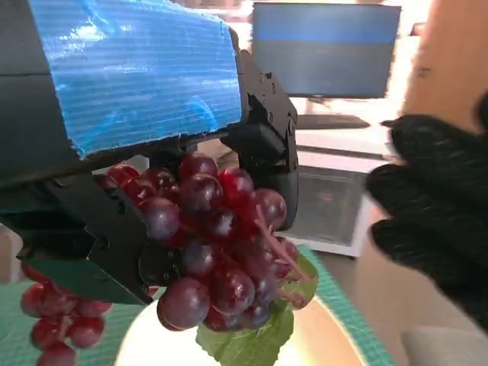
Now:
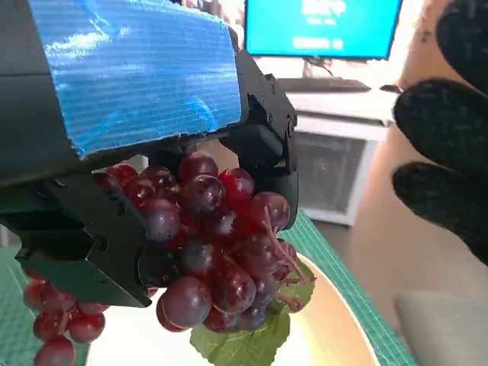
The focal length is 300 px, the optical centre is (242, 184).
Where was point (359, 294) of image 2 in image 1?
[362, 329]
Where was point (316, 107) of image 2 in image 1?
[319, 142]
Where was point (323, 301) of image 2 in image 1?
[327, 335]
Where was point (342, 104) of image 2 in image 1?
[343, 139]
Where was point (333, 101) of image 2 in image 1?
[335, 137]
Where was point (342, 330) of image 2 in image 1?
[345, 364]
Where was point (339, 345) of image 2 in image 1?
out of view
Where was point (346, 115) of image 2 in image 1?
[347, 149]
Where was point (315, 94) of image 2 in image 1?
[317, 129]
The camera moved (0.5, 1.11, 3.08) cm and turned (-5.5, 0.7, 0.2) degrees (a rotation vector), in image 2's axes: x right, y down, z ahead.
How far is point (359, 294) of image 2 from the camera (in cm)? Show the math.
In image 1: (362, 329)
Lens distortion: small
Corrected for the turn = (362, 329) rotated by (5.5, -0.7, -0.2) degrees = (354, 294)
Parallax in x = 354 - 359 = -5 px, too small to triangulate
Depth ~ 37.5 cm
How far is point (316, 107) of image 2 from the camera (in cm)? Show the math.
In image 1: (319, 142)
Lens distortion: small
Corrected for the turn = (319, 142) rotated by (5.5, -0.7, -0.2) degrees = (316, 112)
Parallax in y = 112 - 107 = 5 px, too small to triangulate
Depth ~ 111.5 cm
